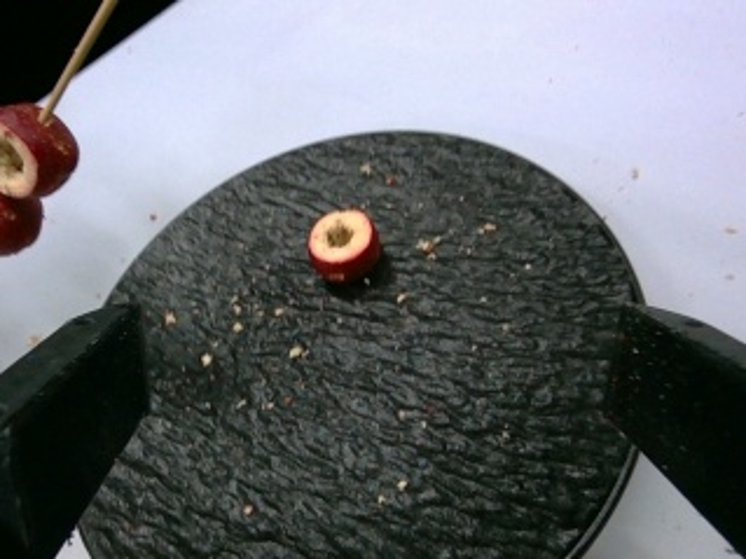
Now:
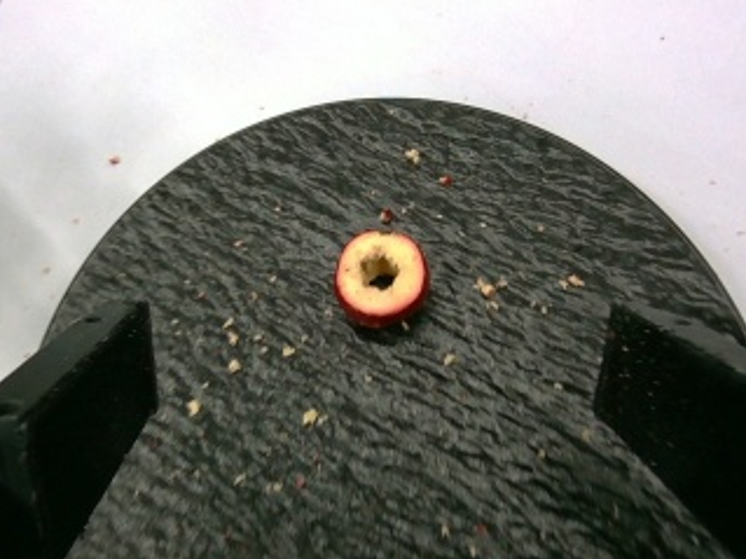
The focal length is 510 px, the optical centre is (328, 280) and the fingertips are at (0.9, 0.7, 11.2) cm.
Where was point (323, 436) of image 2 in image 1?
[305, 366]
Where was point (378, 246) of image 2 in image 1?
[338, 219]
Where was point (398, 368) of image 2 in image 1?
[362, 310]
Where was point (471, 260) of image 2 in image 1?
[414, 230]
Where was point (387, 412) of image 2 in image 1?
[352, 344]
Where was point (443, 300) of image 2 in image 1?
[395, 260]
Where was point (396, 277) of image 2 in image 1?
[351, 237]
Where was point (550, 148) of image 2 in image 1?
[463, 146]
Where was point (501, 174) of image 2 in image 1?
[430, 170]
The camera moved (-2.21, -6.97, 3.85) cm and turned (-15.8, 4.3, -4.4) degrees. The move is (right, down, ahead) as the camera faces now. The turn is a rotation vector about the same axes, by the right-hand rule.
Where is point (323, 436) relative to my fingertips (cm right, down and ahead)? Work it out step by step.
Same point in image 1: (305, 366)
Lens distortion: small
With the camera's turn undone = (305, 366) rotated by (15.8, -4.3, 4.4) degrees = (265, 221)
Shift in y = 221 - 436 = -215 px
Pixels from centre = 221 - 280 = -59 px
Depth = (focal length * move down - pixels from centre * move ahead) / shift = (510 * (-6.97) - (-59) * 3.85) / (-215) = (-3554.7 - (-227.15)) / (-215) = -3327.55 / (-215) = 15.5 cm
Right of the camera = (x - centre x) * depth / focal length = (323 - 328) * 15.5 / 510 = -0.2 cm
Down from the camera = (y - centre y) * depth / focal length = (436 - 280) * 15.5 / 510 = 4.7 cm
From the fingertips = (right, down, depth) - fingertips = (-0.2, 4.7, 15.5) - (0.9, 0.7, 11.2) = (-1.1, 4.0, 4.3) cm
If I closed now, would that point be between the fingertips? no
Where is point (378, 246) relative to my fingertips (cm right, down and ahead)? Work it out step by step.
Same point in image 1: (338, 219)
Lens distortion: small
With the camera's turn undone = (338, 219) rotated by (15.8, -4.3, 4.4) degrees = (310, 67)
Shift in y = 67 - 246 = -179 px
Pixels from centre = 67 - 280 = -213 px
Depth = (focal length * move down - pixels from centre * move ahead) / shift = (510 * (-6.97) - (-213) * 3.85) / (-179) = (-3554.7 - (-820.05)) / (-179) = -2734.65 / (-179) = 15.3 cm
Right of the camera = (x - centre x) * depth / focal length = (378 - 328) * 15.3 / 510 = 1.5 cm
Down from the camera = (y - centre y) * depth / focal length = (246 - 280) * 15.3 / 510 = -1.0 cm
From the fingertips = (right, down, depth) - fingertips = (1.5, -1.0, 15.3) - (0.9, 0.7, 11.2) = (0.6, -1.7, 4.1) cm
If I closed now, would that point be between the fingertips? no
